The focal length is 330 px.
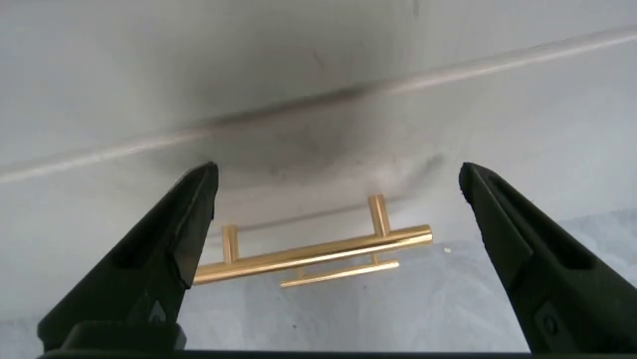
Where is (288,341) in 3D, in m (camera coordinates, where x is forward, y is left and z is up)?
(0.611, 0.054, -0.303)

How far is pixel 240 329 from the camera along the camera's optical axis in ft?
2.108

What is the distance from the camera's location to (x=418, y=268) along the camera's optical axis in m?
0.597

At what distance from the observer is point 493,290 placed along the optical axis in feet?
1.835

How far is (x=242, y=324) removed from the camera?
64.6cm

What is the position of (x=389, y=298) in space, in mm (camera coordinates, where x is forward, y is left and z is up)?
(592, -132, -216)

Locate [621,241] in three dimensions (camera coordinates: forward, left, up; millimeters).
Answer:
(519, -488, -99)

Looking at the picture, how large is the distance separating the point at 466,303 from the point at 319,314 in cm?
26.0

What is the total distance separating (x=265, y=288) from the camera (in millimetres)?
662

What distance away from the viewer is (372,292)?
1.975ft

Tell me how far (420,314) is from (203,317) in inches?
16.98

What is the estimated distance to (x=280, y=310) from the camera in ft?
2.091

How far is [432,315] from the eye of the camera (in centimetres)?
56.6

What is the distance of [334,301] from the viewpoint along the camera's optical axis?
2.012ft
